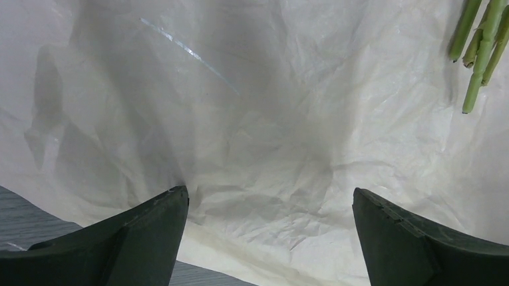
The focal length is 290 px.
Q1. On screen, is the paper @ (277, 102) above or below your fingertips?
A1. above

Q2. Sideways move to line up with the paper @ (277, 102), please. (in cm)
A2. right 0.5

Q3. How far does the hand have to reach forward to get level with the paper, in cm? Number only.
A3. 2.6

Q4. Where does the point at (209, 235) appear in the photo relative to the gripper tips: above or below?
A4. below

